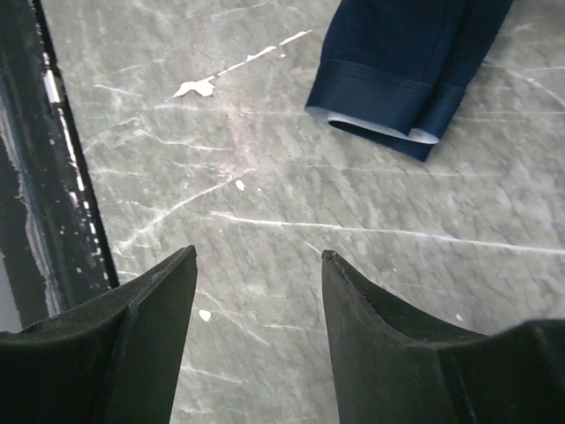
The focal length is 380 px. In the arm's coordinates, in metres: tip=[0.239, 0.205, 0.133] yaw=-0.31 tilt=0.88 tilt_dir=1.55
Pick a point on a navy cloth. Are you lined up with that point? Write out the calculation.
Navy cloth: pixel (405, 46)
Going straight down, the gripper lands at: (323, 230)
Offset right in the image ≈ 0.053 m
Offset up in the image ≈ 0.109 m
Image right, in the arm's axes = (cos(yaw), sin(yaw)) = (cos(-0.31), sin(-0.31)) = (0.952, -0.305)
Image up, in the arm's axes = (-sin(yaw), cos(yaw)) = (0.305, 0.952)
Move = offset right × image right + offset up × image up = 0.053 × (0.952, -0.305) + 0.109 × (0.305, 0.952) = (0.084, 0.088) m
New position = tip + move = (0.239, 0.205) + (0.084, 0.088) = (0.323, 0.293) m
Distance to move = √(0.084² + 0.088²) = 0.122 m
Lined up (within 0.02 m)? 0.122 ≥ 0.02, so no
